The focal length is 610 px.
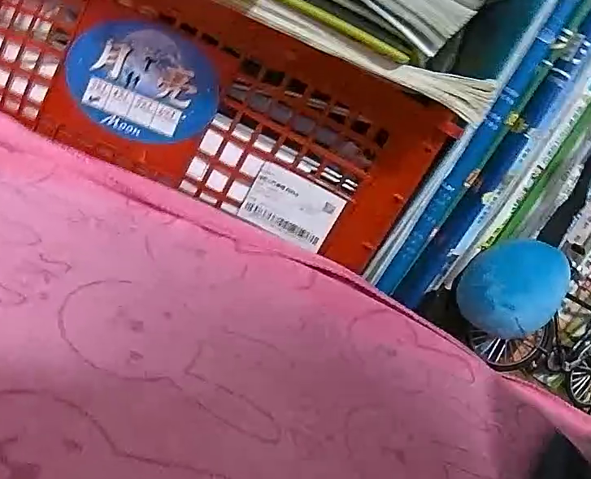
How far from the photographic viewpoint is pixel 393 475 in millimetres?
237

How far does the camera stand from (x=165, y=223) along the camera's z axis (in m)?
0.338

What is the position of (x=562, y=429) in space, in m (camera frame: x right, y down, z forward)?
(0.190, 0.126, 0.382)

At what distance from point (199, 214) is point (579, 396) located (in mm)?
333

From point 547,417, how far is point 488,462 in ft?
0.430

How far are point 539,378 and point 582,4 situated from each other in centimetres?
28.1

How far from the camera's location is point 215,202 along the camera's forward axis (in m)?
0.382

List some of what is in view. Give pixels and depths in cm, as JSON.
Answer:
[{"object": "pink rabbit-print towel", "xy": [116, 343], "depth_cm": 21.9}]

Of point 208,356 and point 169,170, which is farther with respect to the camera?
point 169,170

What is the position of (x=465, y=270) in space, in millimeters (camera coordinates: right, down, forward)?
(115, 19, 401)

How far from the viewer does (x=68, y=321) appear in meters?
0.215

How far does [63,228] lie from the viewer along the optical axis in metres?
0.275

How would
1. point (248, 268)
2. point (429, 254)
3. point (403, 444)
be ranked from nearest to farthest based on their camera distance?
point (403, 444) < point (248, 268) < point (429, 254)

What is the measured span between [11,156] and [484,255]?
0.976 feet

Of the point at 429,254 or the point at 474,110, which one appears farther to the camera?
the point at 429,254

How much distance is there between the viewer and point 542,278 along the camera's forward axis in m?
0.374

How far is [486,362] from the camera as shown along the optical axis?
0.417 metres

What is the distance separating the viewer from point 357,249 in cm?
38.5
